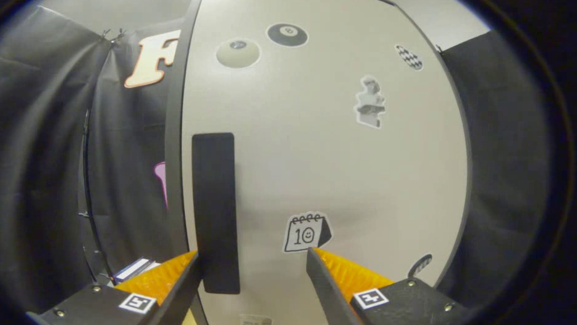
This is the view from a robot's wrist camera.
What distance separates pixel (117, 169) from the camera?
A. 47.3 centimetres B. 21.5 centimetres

A. 47.3 centimetres

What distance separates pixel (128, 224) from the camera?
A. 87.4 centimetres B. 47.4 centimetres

B. 47.4 centimetres

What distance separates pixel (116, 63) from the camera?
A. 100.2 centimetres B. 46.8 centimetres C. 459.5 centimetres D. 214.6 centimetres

B. 46.8 centimetres

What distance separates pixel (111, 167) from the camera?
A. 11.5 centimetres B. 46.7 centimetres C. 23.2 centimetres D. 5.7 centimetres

B. 46.7 centimetres

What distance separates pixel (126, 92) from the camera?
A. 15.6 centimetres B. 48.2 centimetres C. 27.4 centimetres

B. 48.2 centimetres

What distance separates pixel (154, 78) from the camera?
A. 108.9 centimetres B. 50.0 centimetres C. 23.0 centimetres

B. 50.0 centimetres

